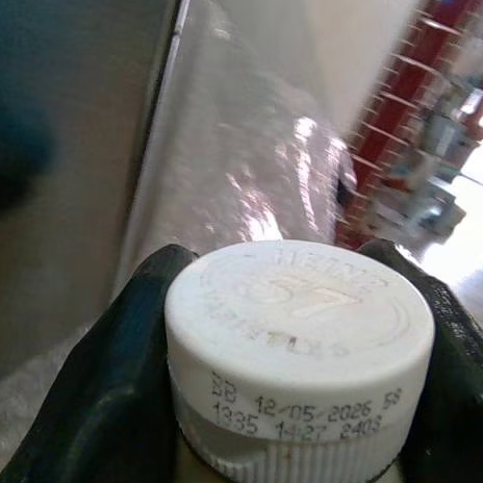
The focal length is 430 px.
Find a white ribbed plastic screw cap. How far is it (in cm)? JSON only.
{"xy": [300, 341], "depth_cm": 5.7}
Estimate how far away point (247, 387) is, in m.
0.05
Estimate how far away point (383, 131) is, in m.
0.61
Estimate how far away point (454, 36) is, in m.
0.55
